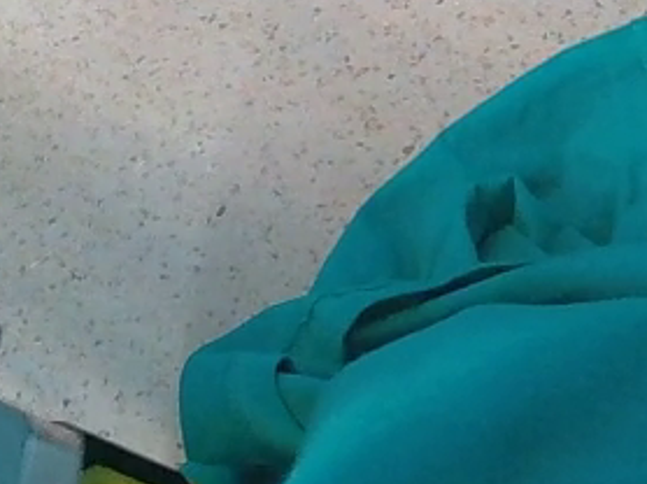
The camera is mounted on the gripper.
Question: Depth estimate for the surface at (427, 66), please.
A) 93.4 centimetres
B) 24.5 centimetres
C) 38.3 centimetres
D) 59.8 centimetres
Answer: C

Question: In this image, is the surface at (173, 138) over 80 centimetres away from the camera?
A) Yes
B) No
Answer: B

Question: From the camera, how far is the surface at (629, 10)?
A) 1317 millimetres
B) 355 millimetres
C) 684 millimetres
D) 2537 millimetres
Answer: B

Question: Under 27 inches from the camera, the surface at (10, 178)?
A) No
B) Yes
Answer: B

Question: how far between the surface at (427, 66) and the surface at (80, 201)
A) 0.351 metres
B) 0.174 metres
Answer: B

